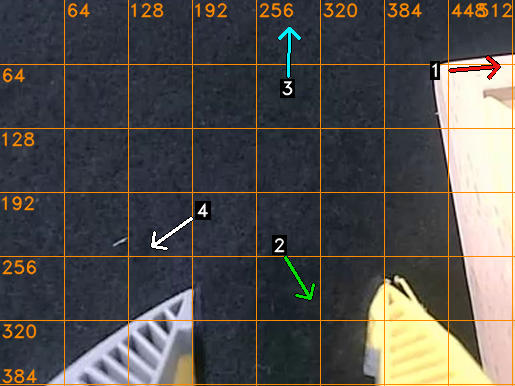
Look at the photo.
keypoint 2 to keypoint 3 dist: 81 millimeters
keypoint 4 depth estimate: 160 millimeters
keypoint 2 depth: 152 millimeters
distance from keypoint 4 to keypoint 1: 105 millimeters
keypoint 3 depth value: 182 millimeters
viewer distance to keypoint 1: 167 millimeters
